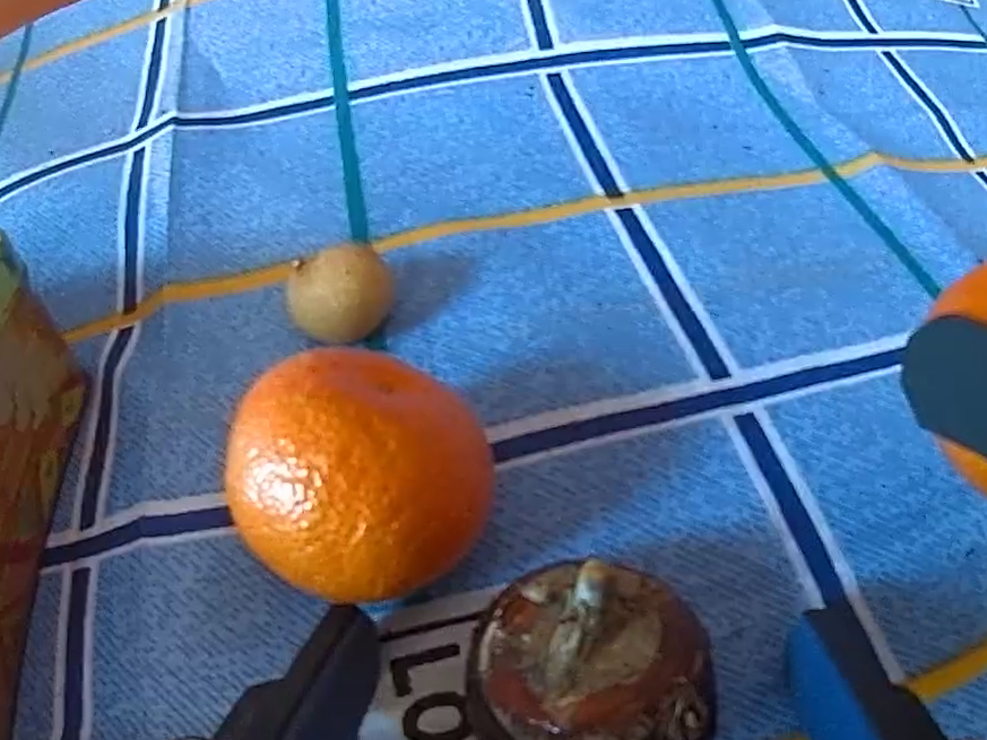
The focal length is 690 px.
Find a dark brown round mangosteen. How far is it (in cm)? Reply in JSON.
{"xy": [597, 704], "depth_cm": 9.3}
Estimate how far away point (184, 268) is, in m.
0.18
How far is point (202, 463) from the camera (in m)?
0.14
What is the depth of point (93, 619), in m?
0.12
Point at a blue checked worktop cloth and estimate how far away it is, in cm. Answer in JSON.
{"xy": [829, 145], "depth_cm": 22.2}
